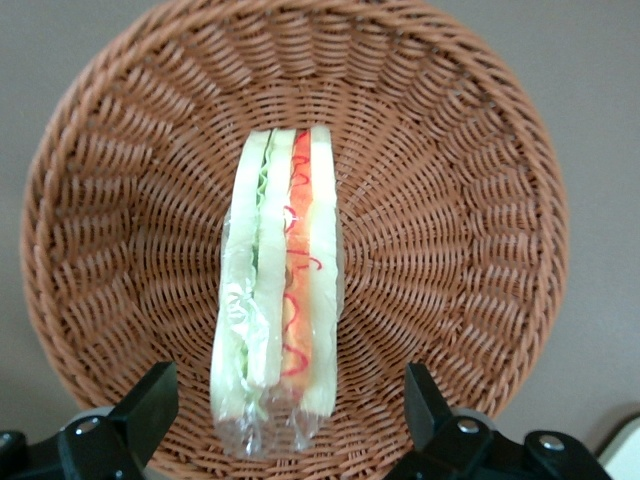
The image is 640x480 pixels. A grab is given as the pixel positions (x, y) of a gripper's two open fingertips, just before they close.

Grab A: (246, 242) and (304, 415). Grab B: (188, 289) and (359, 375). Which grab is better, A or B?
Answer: B

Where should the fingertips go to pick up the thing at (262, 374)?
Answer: [[184, 298], [372, 287]]

